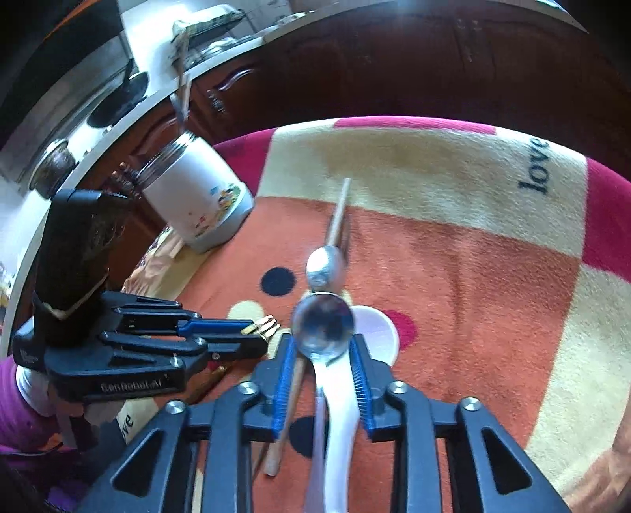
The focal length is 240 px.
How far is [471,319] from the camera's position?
0.409 ft

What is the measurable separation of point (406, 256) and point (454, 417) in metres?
0.123

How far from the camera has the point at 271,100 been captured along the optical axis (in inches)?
32.64

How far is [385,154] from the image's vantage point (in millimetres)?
185

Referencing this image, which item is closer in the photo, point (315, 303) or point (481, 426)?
point (481, 426)

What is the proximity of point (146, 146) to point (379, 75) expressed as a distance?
83.0 centimetres

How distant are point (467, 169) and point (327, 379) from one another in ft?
0.577

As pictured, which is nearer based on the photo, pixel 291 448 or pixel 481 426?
pixel 481 426

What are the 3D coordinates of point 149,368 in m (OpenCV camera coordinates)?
(-0.081, 0.042, 0.091)

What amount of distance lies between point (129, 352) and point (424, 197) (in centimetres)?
22.2

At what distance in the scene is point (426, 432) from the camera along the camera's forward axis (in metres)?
0.055

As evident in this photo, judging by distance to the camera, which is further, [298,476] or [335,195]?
[335,195]

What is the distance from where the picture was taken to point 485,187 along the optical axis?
135 millimetres

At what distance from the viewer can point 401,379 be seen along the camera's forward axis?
4.96 inches

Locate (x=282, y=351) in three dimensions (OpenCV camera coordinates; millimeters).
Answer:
(-16, 32, 104)

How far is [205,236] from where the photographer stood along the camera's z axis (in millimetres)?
253

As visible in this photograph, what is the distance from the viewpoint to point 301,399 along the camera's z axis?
0.466 ft
